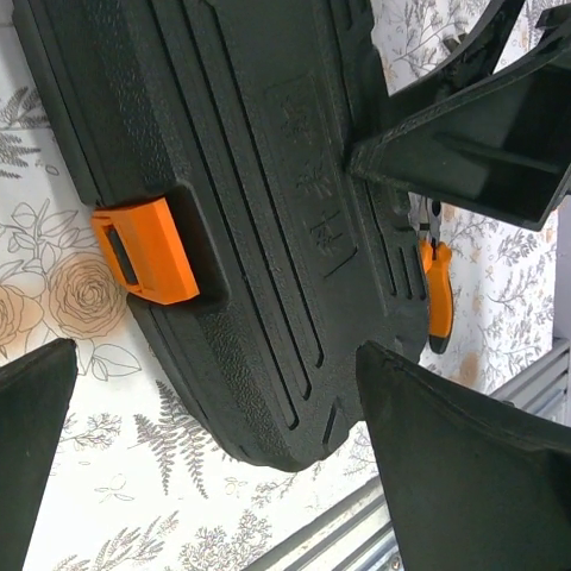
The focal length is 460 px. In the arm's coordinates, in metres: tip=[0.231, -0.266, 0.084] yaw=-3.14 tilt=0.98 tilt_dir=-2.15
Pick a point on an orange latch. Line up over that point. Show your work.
Orange latch: at (139, 238)
Spot straight below the gripper: (107, 319)
Gap right in the picture ≈ -0.011 m, after correcting for the viewing angle (in raw pixels, the point is right of the landing spot)
Gap up in the picture ≈ 0.035 m
Picture right, in the arm's axes = (cos(yaw), sin(yaw)) = (cos(-3.14), sin(-3.14)) = (-1.000, -0.002)
Picture up, in the arm's axes = (-sin(yaw), cos(yaw)) = (0.002, -1.000)
Move = gap right * picture right + gap up * picture up = -0.011 * (-1.000, -0.002) + 0.035 * (0.002, -1.000) = (0.011, -0.035) m
New position = tip + move = (0.231, -0.266) + (0.011, -0.035) = (0.242, -0.301) m
Length of the move = sqrt(0.011^2 + (-0.035)^2) = 0.037 m
Lined up before the move (within 0.02 m)? 0.037 >= 0.02, so no
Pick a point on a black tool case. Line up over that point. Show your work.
Black tool case: at (220, 107)
Spot straight below the gripper: (107, 319)
Gap right in the picture ≈ 0.009 m
Gap up in the picture ≈ 0.078 m
Picture right, in the arm's axes = (cos(yaw), sin(yaw)) = (cos(-3.14), sin(-3.14)) = (-1.000, -0.002)
Picture up, in the arm's axes = (-sin(yaw), cos(yaw)) = (0.002, -1.000)
Move = gap right * picture right + gap up * picture up = 0.009 * (-1.000, -0.002) + 0.078 * (0.002, -1.000) = (-0.009, -0.078) m
New position = tip + move = (0.231, -0.266) + (-0.009, -0.078) = (0.222, -0.344) m
Length of the move = sqrt((-0.009)^2 + (-0.078)^2) = 0.079 m
Lined up before the move (within 0.02 m)? 0.079 >= 0.02, so no
